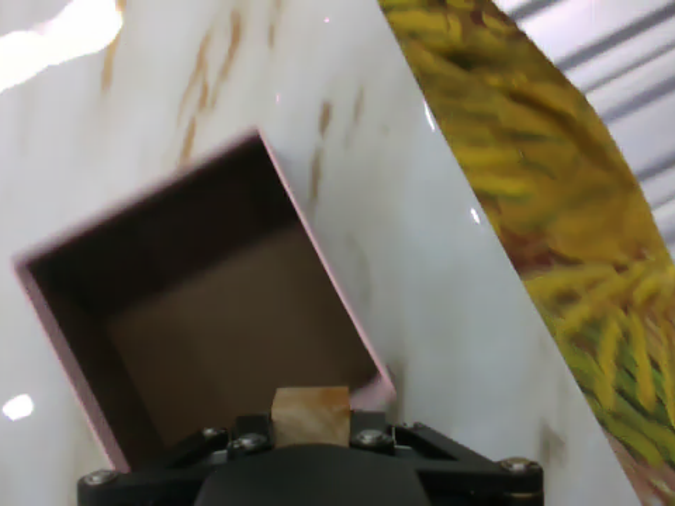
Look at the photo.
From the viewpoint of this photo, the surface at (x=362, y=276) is 386 millimeters away.
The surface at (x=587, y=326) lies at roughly 384 millimeters from the camera.
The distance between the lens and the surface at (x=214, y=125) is 387 millimeters.
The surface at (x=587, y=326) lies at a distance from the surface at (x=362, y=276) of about 137 millimeters.
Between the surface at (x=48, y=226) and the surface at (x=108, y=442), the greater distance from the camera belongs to the surface at (x=48, y=226).
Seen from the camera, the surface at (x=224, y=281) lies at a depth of 385 millimeters.
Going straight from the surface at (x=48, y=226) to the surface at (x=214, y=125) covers 120 millimeters.
